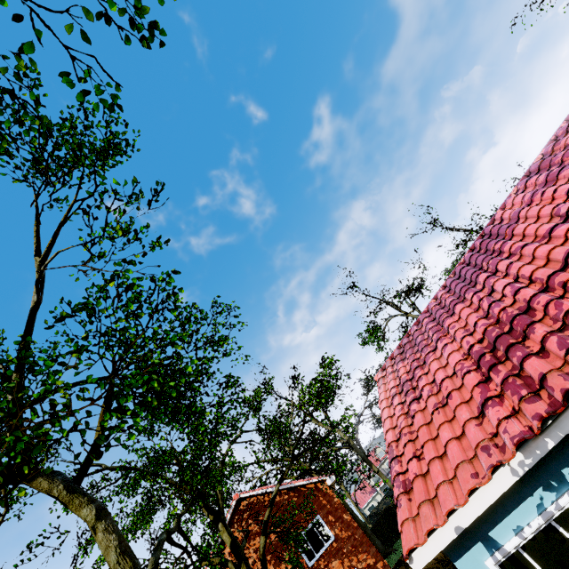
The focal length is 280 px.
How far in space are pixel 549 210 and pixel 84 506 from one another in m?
12.0

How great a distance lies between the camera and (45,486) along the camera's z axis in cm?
592

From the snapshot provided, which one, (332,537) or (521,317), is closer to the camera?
(521,317)

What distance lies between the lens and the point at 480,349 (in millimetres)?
6164

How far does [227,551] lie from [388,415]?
16.2m

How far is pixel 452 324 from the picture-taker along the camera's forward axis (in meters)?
7.86

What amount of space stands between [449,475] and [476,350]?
8.48ft

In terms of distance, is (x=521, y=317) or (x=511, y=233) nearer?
(x=521, y=317)

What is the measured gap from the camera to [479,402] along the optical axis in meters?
5.37

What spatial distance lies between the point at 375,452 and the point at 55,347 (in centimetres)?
8237

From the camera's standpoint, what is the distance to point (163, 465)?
11.7 meters

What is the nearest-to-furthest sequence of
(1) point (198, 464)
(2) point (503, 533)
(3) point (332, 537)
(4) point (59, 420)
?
(4) point (59, 420), (2) point (503, 533), (1) point (198, 464), (3) point (332, 537)

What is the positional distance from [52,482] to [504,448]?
28.3ft

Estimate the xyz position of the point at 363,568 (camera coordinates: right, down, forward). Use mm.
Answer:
(4390, 15850, 15875)

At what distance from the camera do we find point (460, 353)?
6.88 m

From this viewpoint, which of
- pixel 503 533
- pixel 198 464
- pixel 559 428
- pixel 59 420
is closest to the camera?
pixel 559 428

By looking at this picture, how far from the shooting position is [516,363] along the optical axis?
5141 millimetres

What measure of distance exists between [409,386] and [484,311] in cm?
287

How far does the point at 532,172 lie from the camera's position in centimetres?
862

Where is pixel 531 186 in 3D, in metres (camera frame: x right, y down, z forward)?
(7.07, -2.82, 8.16)

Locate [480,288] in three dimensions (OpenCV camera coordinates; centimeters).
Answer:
(526, 11, 763)

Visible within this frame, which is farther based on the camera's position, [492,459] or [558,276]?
[558,276]

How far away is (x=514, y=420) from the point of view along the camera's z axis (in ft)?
15.0
